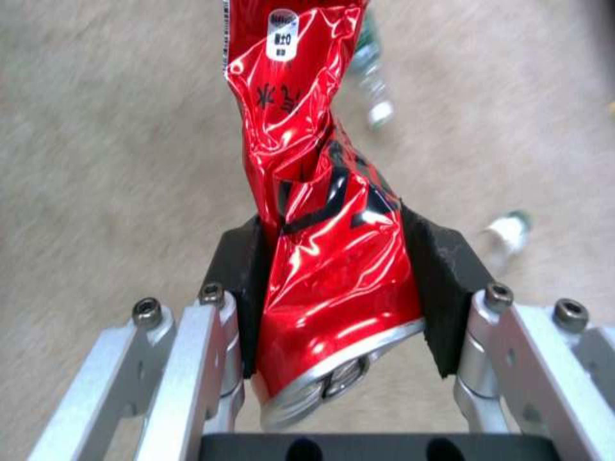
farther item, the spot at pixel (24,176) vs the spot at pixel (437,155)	The spot at pixel (437,155)
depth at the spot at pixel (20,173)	35.1 centimeters
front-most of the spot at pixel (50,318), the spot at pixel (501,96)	The spot at pixel (50,318)
